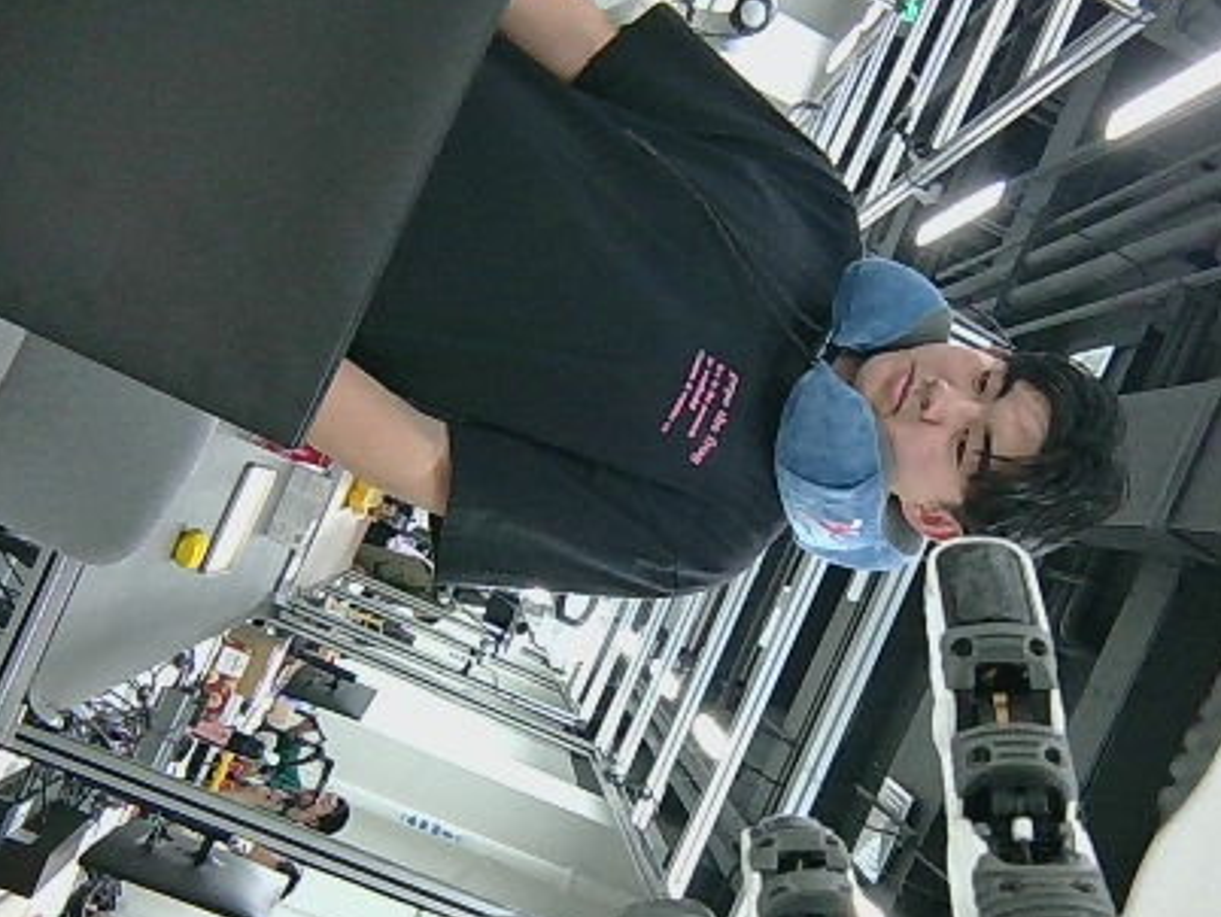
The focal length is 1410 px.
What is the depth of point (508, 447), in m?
1.099
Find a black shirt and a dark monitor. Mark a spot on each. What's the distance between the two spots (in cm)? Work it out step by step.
Black shirt: pixel (605, 289), depth: about 109.7 cm
Dark monitor: pixel (129, 104), depth: about 60.2 cm
Offset in the image plane: about 17.1 cm
Depth offset = 109.7 - 60.2 = 49.5 cm
Distance = sqrt(offset in the image plane^2 + depth offset^2) = sqrt(17.1^2 + 49.5^2) = 52.4 cm
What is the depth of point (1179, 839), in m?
0.080
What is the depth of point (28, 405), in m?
1.747
